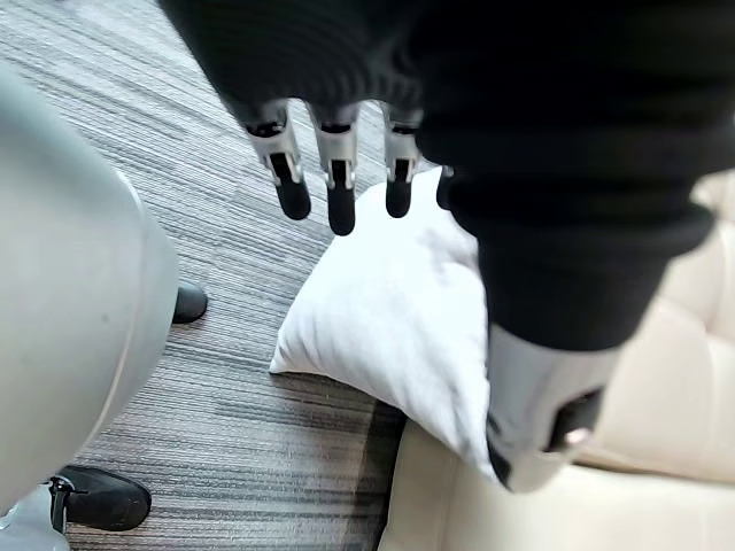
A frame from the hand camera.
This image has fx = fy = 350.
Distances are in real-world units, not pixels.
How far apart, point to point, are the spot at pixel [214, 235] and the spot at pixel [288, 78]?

Approx. 21.1 inches.

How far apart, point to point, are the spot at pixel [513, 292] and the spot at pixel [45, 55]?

Approx. 27.4 inches.

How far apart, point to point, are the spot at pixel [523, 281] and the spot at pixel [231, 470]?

Approx. 24.3 inches.

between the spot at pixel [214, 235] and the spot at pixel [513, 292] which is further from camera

The spot at pixel [214, 235].

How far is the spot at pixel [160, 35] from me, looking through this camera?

Approx. 21.2 inches.

